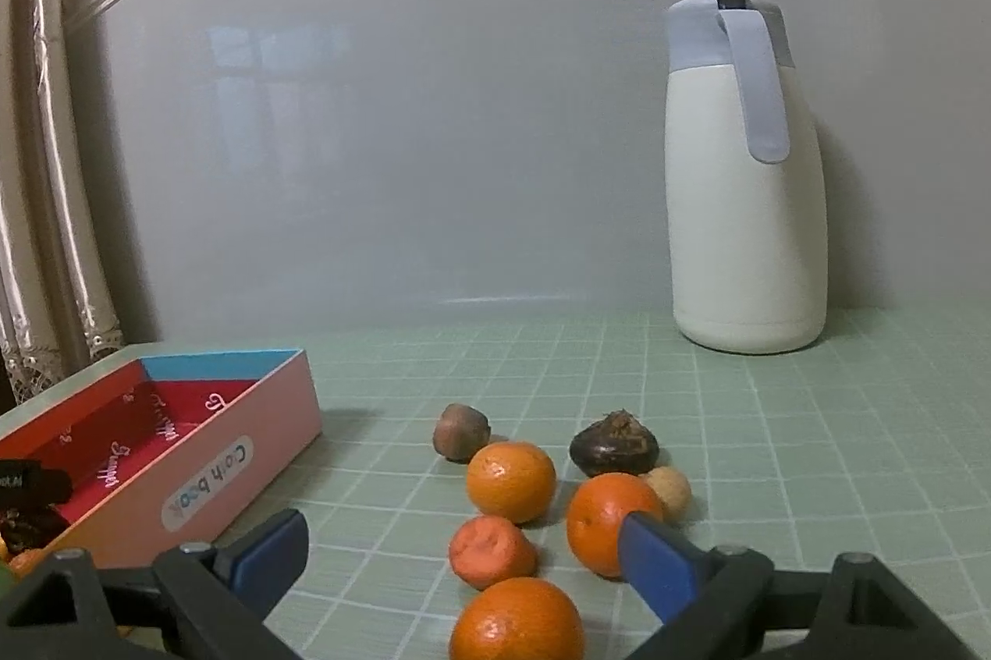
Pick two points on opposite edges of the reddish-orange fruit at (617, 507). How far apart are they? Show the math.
Actual size ≈ 3.8 cm
Edges: (579, 560), (639, 478)
Size in pixels = √((639 − 579)² + (560 − 478)²) = 102 px
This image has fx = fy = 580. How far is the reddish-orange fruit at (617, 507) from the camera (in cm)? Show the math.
Depth = focal length × actual size / size in pixels = 580 × 3.8 / 102 = 21.6 cm
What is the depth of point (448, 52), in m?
0.50
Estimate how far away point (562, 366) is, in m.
0.43
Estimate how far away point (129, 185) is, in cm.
69.6
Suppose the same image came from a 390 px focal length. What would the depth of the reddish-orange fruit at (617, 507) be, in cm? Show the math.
Depth = focal length × actual size / size in pixels = 390 × 3.8 / 102 = 14.5 cm
